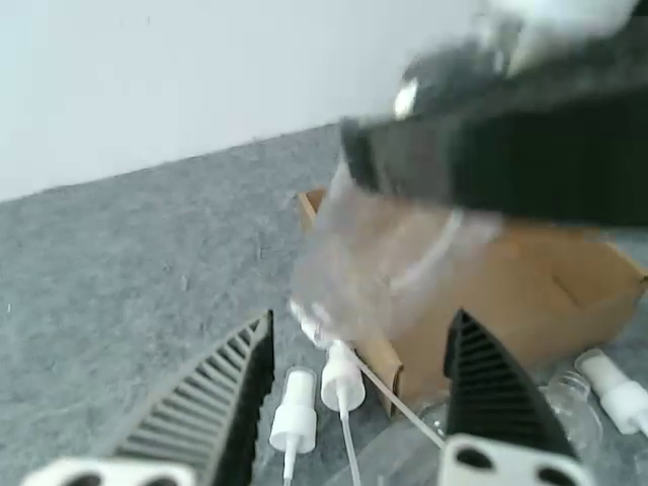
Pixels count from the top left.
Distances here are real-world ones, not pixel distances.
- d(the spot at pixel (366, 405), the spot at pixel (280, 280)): 10.6 cm
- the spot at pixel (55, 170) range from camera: 41.4 cm
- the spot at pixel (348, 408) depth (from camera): 23.4 cm
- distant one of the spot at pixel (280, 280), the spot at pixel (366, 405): the spot at pixel (280, 280)
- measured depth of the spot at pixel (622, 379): 23.5 cm
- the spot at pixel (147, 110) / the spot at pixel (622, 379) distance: 40.5 cm
